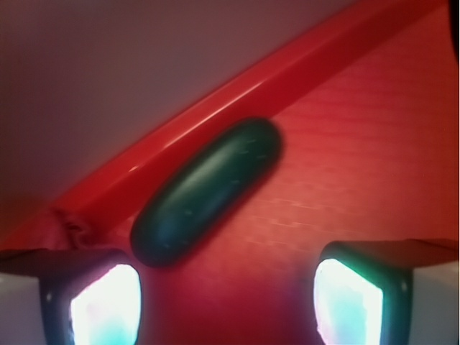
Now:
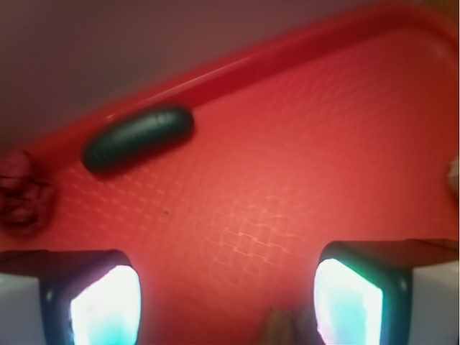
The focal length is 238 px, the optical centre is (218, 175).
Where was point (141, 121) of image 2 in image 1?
moved
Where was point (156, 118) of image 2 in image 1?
moved
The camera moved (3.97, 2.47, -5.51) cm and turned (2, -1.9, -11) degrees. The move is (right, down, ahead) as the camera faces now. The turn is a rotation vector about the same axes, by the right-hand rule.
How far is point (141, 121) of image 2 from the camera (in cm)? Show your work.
Same point in image 1: it moved, so can't triangulate
Depth by eye ≈ 14.6 cm
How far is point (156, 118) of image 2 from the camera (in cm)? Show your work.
Same point in image 1: it moved, so can't triangulate
Depth by eye ≈ 14.6 cm
